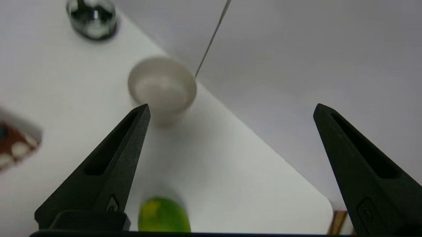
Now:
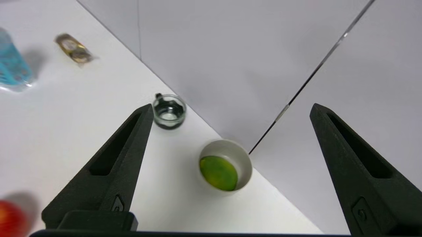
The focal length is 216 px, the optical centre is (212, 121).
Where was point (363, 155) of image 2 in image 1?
on the gripper
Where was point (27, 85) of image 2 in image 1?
out of view
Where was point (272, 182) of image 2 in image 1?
[225, 101]
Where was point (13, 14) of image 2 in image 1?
out of view
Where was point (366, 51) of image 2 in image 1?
out of view
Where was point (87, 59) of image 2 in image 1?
out of view
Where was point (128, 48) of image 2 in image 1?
out of view
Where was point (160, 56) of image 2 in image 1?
out of view
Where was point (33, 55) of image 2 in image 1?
out of view
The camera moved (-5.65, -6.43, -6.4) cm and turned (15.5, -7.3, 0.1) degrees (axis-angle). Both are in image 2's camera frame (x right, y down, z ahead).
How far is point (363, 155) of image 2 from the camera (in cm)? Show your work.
Match in image 1: it moves with the camera, so can't triangulate
Estimated depth ≈ 9.1 cm
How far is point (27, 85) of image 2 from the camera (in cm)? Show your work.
Match in image 1: out of view, so can't triangulate
Estimated depth ≈ 49.7 cm
